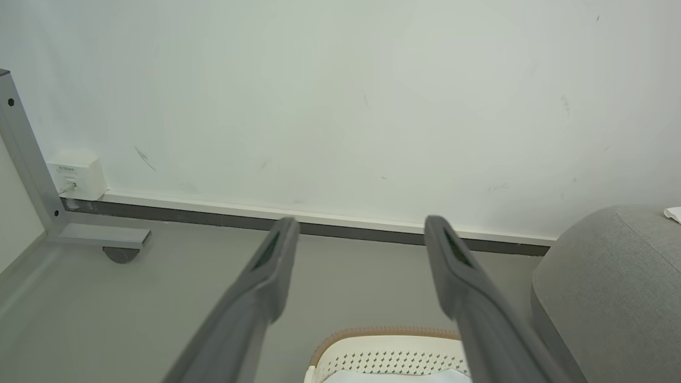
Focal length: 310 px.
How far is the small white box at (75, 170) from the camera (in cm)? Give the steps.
Physical size: about 10.5 cm
Edges: (70, 153), (85, 199)
Apparent size = sqrt((85 - 70)^2 + (199 - 153)^2) = 48 px
Depth = focal length * physical size / apparent size = 310 * 10.5 / 48 = 67.8 cm
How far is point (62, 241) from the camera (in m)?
0.621
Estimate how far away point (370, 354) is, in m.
0.496
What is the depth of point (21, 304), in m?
0.558
